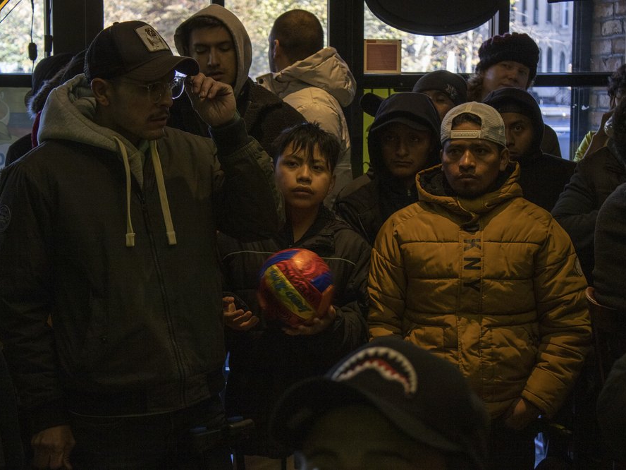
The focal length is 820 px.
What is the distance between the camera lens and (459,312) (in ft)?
9.68

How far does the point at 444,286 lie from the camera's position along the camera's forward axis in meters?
2.96

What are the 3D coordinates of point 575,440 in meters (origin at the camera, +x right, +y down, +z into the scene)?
(1.02, 0.80, 3.21)

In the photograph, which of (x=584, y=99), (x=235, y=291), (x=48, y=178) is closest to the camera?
(x=48, y=178)

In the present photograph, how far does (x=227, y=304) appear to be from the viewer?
2.84 meters

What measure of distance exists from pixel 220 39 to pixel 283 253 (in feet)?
3.55

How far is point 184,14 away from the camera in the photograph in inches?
206

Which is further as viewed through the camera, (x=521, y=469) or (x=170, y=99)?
(x=521, y=469)

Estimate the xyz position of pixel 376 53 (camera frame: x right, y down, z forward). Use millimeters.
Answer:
(413, -1184, 5395)

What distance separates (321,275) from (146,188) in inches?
25.7

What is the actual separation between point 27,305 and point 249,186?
2.41 ft

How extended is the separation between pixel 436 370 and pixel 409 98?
2431 millimetres

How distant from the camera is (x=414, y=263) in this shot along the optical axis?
301 centimetres

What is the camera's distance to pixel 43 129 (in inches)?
95.6

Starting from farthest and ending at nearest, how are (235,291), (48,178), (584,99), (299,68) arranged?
1. (584,99)
2. (299,68)
3. (235,291)
4. (48,178)

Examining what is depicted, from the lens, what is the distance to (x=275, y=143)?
3.21 metres

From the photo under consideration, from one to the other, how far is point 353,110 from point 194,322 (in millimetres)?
3156

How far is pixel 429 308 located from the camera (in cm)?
298

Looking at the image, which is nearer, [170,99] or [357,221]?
[170,99]

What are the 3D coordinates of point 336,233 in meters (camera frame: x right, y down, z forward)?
(0.09, -0.01, 3.13)

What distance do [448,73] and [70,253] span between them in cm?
260

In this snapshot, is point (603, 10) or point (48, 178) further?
point (603, 10)

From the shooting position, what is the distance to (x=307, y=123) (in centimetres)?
329
